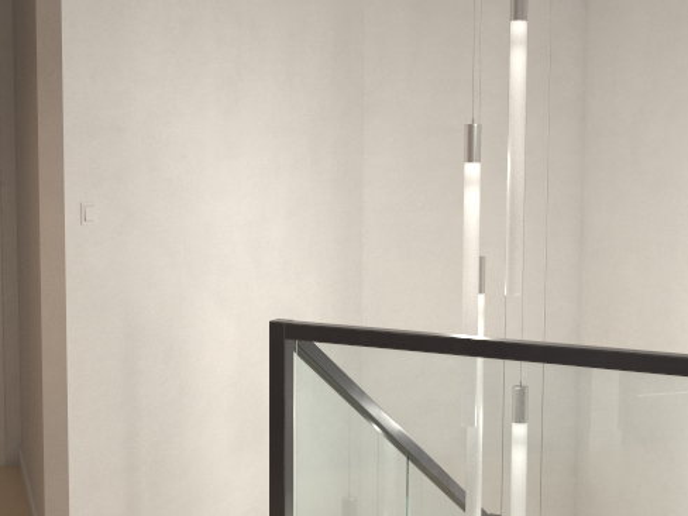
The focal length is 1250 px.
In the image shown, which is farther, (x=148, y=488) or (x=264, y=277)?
(x=264, y=277)

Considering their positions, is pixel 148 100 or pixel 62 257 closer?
pixel 62 257

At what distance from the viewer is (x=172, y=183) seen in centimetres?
480

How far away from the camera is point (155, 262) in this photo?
4.73 meters

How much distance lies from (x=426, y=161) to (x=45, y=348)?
8.51 ft

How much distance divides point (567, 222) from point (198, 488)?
260 centimetres

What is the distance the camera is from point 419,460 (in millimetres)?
3522

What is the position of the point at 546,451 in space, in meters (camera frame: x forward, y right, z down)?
(3.34, 0.54, 0.52)

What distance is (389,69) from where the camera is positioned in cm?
623

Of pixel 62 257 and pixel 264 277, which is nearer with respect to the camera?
pixel 62 257

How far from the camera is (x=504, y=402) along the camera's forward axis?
3.39 meters

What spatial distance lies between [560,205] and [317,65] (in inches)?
63.9

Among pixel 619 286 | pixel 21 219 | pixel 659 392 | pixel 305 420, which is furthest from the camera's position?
pixel 619 286

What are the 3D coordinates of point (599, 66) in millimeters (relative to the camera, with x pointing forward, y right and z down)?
(6395, 1314, -981)

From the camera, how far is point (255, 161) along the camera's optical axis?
5330 mm

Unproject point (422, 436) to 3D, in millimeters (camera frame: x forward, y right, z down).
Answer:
(3513, 220, 501)

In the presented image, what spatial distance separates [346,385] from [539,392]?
1.91ft

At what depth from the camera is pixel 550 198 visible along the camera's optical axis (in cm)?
656

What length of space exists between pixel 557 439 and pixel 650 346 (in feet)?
9.27

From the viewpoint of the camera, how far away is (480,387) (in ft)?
11.2

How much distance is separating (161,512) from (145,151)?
1.39 m

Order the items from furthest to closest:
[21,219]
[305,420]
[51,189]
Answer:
[21,219]
[51,189]
[305,420]

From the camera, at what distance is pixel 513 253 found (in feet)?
14.6
